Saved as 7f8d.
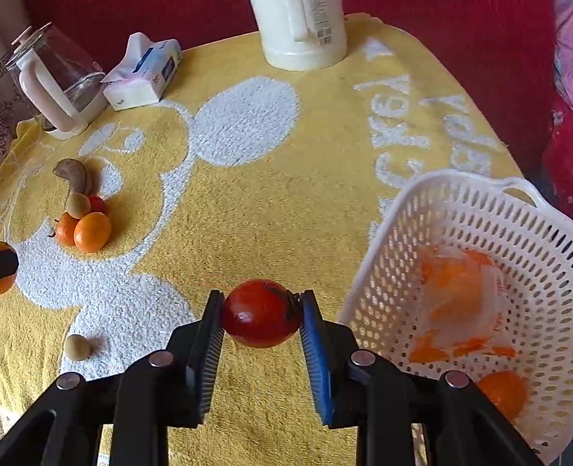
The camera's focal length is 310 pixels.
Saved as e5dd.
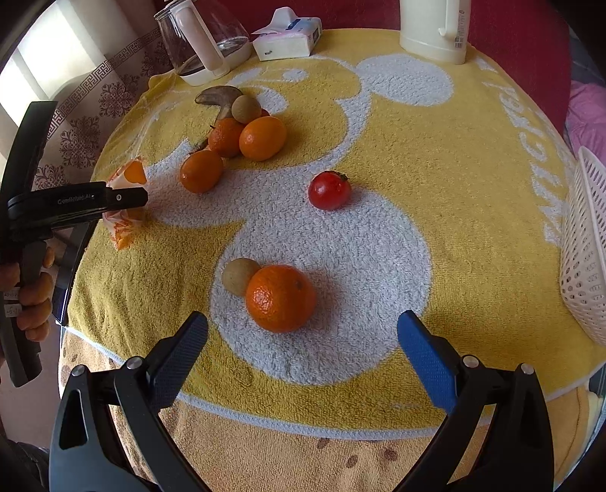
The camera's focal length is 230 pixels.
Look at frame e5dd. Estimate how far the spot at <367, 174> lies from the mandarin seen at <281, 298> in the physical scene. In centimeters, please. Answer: 11.9
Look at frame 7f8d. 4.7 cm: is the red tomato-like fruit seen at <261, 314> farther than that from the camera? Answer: yes
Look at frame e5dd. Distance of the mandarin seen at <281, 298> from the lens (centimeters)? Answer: 11.7
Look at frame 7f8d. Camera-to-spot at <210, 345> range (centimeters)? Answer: 9.0
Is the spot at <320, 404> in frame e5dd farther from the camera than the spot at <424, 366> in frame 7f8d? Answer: no
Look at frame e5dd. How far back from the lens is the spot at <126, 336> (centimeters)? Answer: 15.8
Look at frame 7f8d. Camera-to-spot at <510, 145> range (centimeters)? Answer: 89.3
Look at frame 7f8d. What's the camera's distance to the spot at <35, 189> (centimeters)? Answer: 36.5
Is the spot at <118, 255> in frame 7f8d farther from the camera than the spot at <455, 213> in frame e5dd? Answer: yes
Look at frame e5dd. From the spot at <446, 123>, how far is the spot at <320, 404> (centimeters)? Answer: 26.8
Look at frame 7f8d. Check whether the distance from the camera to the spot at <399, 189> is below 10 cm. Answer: no
